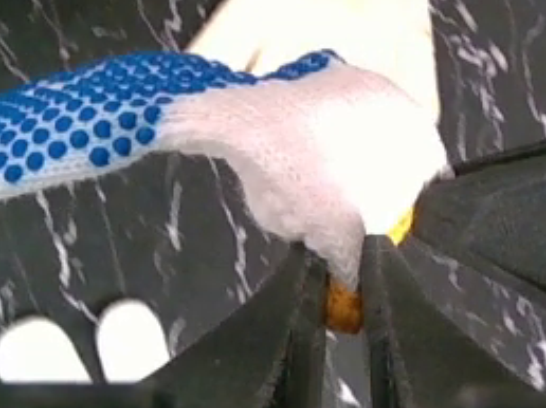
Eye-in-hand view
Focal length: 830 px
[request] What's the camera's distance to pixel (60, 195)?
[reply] ~33.5 cm
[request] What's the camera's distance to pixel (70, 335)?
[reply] ~33.0 cm
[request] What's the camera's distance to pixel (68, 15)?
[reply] ~34.4 cm
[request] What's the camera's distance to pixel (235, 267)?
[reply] ~37.6 cm
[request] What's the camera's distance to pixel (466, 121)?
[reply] ~47.5 cm
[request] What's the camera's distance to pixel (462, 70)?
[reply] ~47.7 cm
